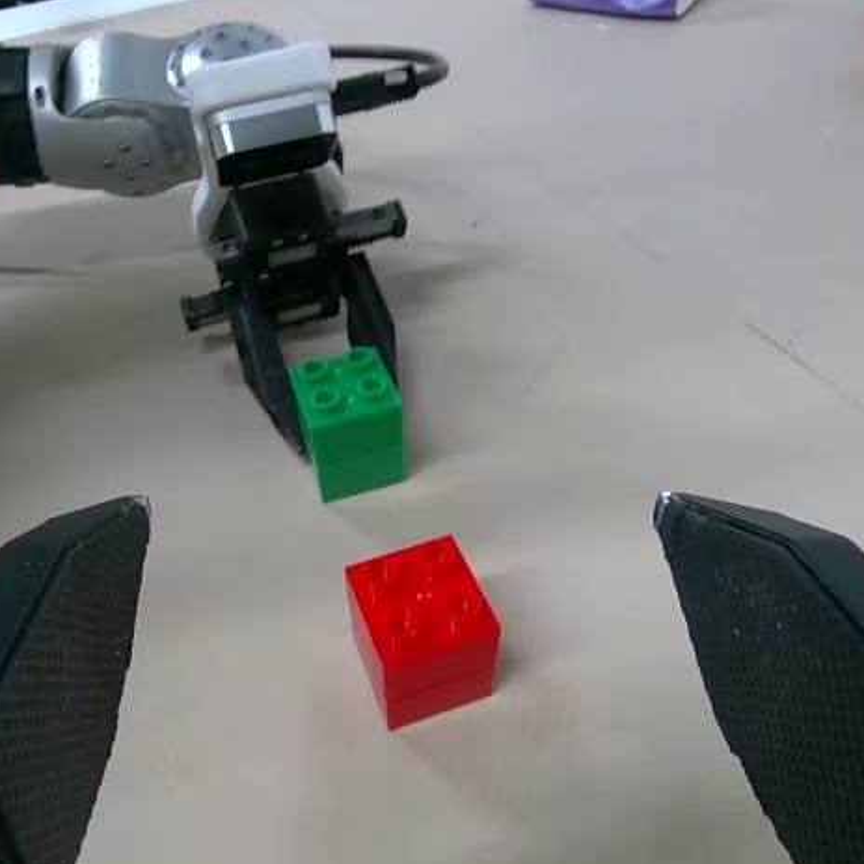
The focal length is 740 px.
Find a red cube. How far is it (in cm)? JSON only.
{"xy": [423, 619], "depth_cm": 17.8}
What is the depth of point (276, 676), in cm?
20.7
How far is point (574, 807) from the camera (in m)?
0.175
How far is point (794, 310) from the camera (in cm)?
30.7
